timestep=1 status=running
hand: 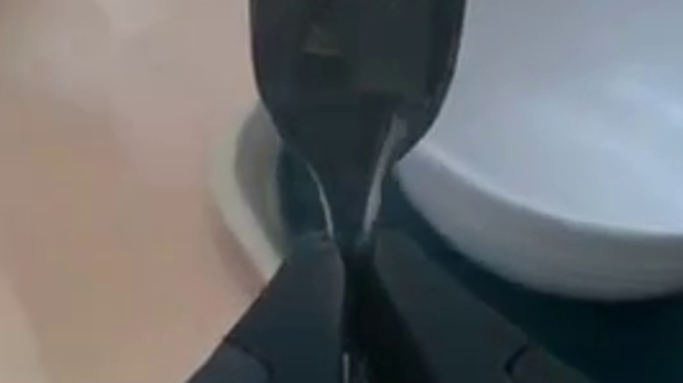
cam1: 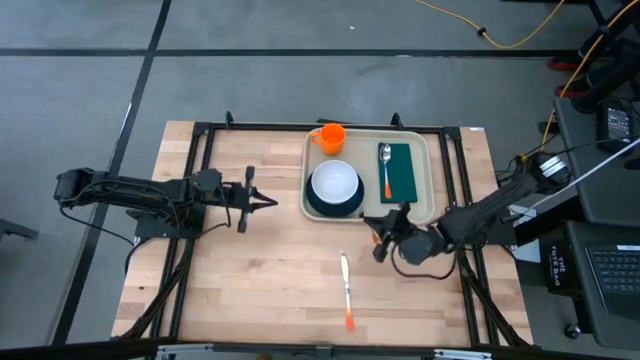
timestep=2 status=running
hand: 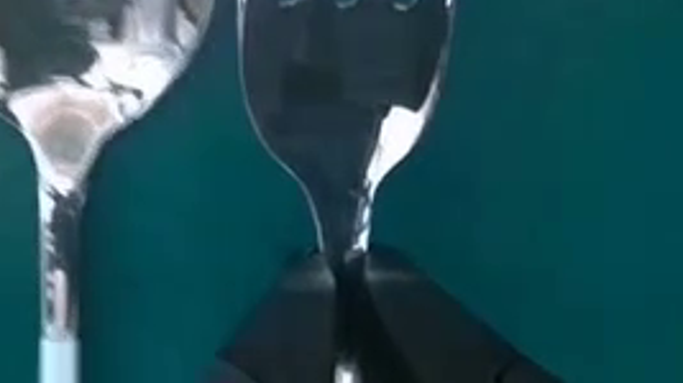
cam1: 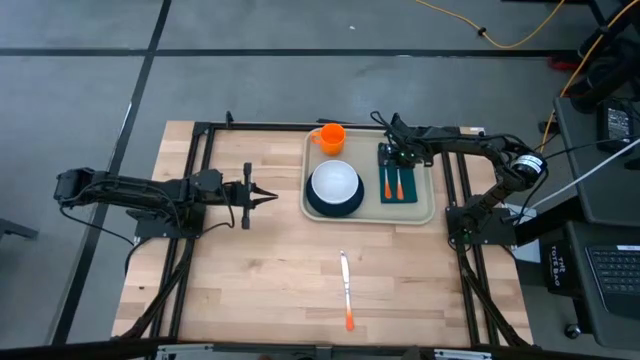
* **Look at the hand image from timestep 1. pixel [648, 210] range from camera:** 0.287 m
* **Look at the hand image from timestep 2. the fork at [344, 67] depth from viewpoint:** 0.110 m
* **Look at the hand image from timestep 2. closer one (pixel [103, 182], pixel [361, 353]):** pixel [361, 353]
